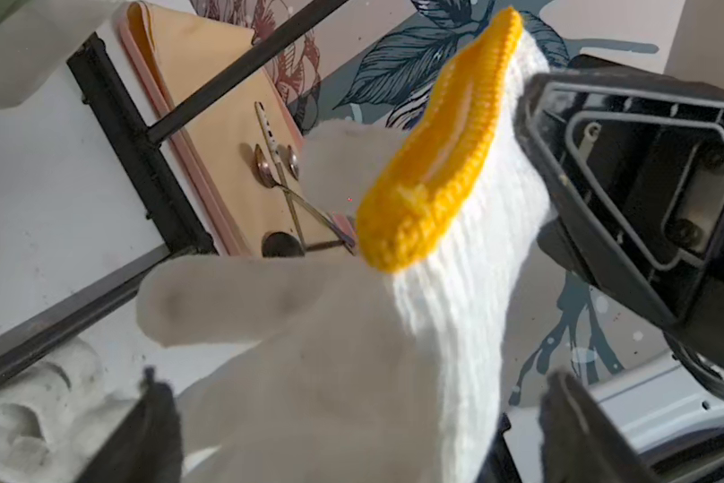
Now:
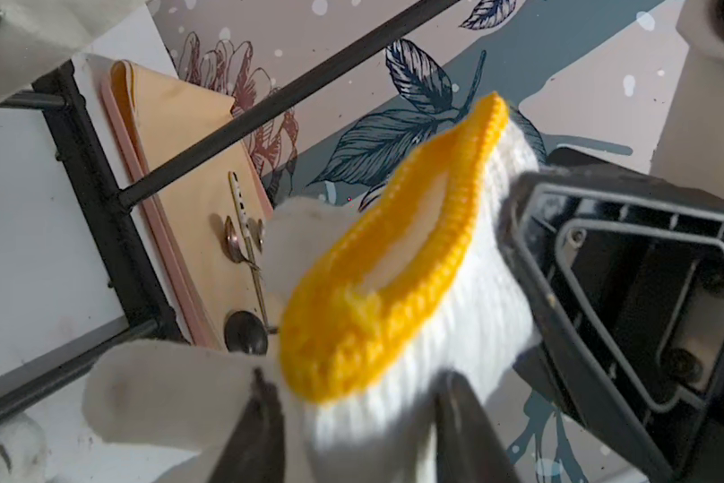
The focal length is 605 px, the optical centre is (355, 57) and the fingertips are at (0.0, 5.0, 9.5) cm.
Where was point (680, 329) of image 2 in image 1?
[682, 202]
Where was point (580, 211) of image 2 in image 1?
[587, 104]
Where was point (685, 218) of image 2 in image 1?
[685, 106]
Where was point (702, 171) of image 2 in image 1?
[710, 66]
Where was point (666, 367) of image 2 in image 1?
[669, 234]
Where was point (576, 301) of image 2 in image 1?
[586, 180]
